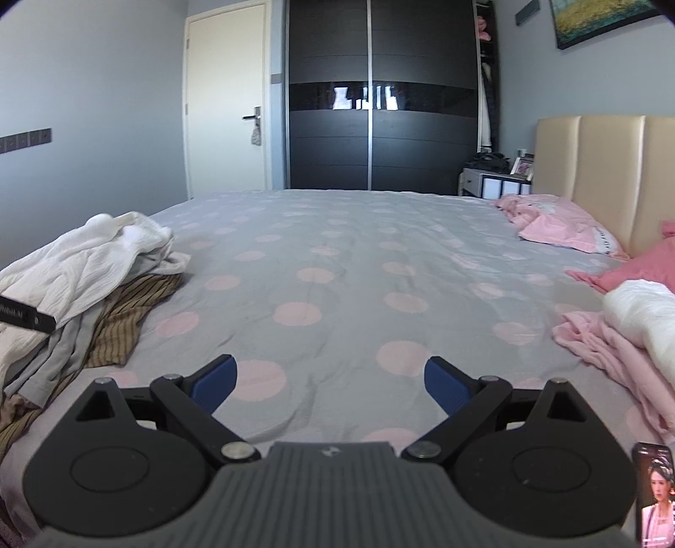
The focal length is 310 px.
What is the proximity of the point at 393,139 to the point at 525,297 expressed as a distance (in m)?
2.151

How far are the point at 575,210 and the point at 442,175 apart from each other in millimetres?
1476

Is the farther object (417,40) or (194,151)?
(194,151)

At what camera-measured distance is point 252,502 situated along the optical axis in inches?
1.60

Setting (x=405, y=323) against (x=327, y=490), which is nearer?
(x=327, y=490)

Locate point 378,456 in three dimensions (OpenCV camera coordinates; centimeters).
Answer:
(0.9, 3.2, 5.3)

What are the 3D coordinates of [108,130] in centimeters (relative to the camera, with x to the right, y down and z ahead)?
(-150.5, -103.5, 154.0)

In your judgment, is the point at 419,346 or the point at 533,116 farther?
the point at 533,116

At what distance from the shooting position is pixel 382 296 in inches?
20.92

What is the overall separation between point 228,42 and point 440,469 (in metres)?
3.062

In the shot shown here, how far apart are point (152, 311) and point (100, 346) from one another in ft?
0.400

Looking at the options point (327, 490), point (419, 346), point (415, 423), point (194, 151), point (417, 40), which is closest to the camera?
point (327, 490)

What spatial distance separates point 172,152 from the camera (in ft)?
7.602

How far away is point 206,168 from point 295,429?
2.820 m

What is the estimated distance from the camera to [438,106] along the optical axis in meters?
2.145

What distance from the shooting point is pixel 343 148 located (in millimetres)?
2411

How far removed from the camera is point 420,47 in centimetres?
194.8

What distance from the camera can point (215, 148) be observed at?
248.5 centimetres

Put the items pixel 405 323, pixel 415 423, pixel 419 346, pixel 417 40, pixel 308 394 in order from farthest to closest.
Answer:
pixel 417 40
pixel 405 323
pixel 419 346
pixel 308 394
pixel 415 423

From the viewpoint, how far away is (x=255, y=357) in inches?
14.84

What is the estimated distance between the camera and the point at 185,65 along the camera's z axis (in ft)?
7.040

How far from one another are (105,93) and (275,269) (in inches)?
79.16

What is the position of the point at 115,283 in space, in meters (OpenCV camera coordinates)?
(-0.341, 0.000, 0.413)
